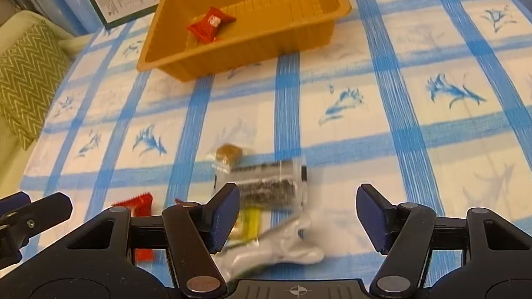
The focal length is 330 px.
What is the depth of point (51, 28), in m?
1.13
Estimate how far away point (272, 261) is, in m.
0.23
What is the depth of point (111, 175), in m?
0.34
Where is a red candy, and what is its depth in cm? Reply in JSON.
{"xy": [206, 28], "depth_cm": 45.7}
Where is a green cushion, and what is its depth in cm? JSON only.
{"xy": [20, 85], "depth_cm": 88.3}
